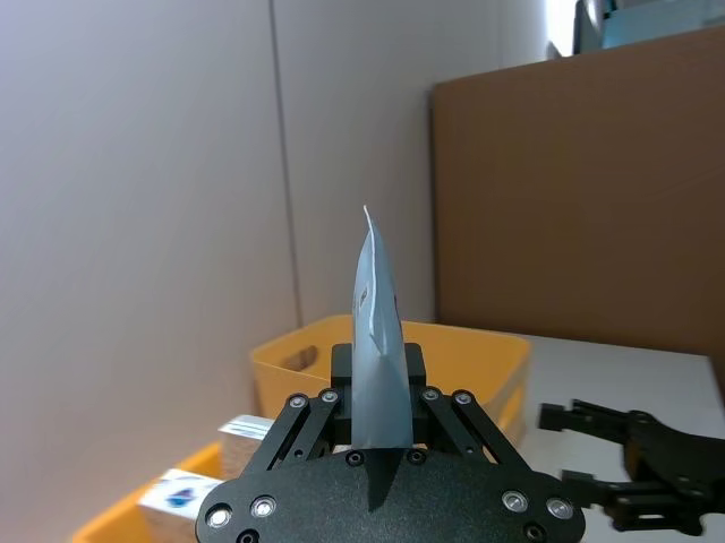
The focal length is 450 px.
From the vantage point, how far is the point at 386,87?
0.77 meters

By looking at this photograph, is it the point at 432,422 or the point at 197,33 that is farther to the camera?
the point at 197,33

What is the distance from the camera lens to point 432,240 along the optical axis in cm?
96.5

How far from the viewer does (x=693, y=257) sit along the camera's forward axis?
0.70m

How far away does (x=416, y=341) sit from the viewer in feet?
2.04

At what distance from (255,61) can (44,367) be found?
394 mm

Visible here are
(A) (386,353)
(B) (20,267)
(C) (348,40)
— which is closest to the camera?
(A) (386,353)

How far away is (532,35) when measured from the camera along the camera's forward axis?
4.970 ft

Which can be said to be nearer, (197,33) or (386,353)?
(386,353)

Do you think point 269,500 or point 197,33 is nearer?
point 269,500

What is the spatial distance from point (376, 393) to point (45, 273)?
1.106 feet

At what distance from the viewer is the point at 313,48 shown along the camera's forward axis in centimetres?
61.1

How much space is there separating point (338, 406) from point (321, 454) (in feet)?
0.06

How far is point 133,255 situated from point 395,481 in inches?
14.97

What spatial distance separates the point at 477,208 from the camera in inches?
34.90

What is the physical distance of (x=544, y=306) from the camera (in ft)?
2.80

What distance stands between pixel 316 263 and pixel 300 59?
0.28 meters

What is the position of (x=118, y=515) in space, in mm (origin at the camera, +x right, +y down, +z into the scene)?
(-188, 187, 341)

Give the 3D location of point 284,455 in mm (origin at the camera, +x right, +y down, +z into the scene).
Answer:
(-25, 59, 145)

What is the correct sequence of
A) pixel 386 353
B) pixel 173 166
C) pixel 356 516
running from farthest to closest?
pixel 173 166 > pixel 386 353 > pixel 356 516

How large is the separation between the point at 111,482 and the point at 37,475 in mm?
68

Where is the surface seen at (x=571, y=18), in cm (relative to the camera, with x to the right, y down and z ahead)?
(96.5, -117.4, 202.9)

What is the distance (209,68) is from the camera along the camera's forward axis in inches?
18.69
